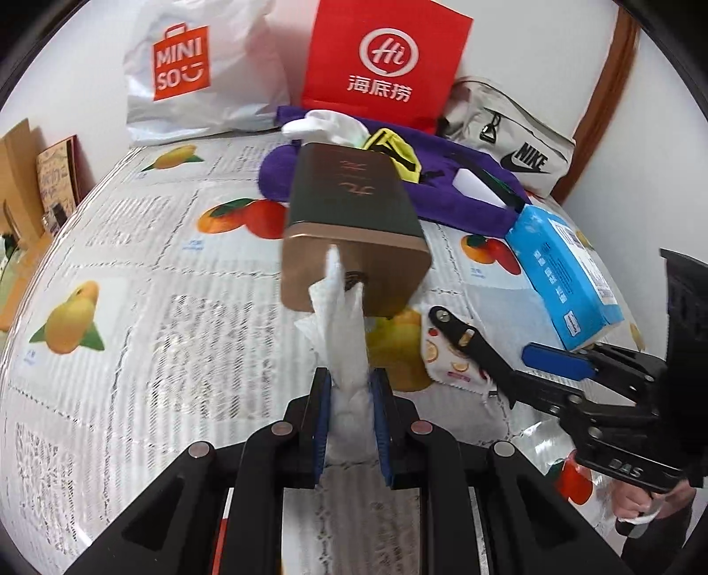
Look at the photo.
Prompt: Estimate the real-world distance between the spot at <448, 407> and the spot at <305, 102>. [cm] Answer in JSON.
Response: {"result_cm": 43.6}

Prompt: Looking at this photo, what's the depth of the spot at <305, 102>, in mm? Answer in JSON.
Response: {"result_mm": 328}

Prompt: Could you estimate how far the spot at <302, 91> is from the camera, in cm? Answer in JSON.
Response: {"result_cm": 31.5}

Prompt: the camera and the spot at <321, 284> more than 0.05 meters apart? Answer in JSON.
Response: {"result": true}

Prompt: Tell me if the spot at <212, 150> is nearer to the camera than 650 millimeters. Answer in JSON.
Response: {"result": true}

